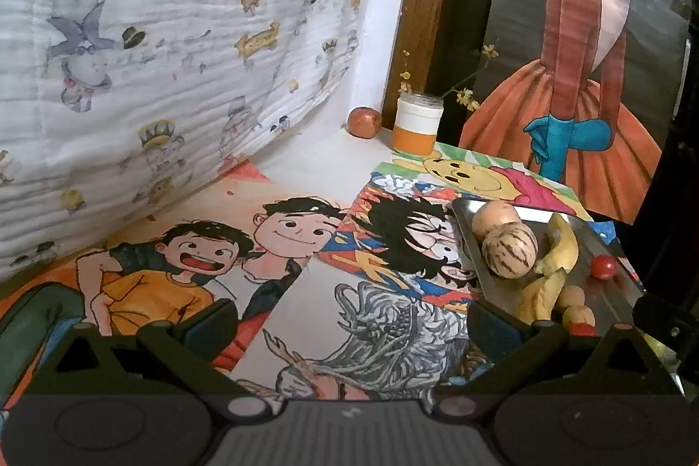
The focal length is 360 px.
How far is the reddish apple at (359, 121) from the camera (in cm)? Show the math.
Physical span ≈ 6.3 cm
Edges: (347, 119), (380, 126)
Span in pixels = √((380 − 347)² + (126 − 119)²) = 34 px
Distance from the camera = focal length × physical span ÷ span in pixels = 360 × 6.3 ÷ 34 = 66.7 cm
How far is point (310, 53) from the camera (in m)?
0.42
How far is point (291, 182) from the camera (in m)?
0.42
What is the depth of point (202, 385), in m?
0.06
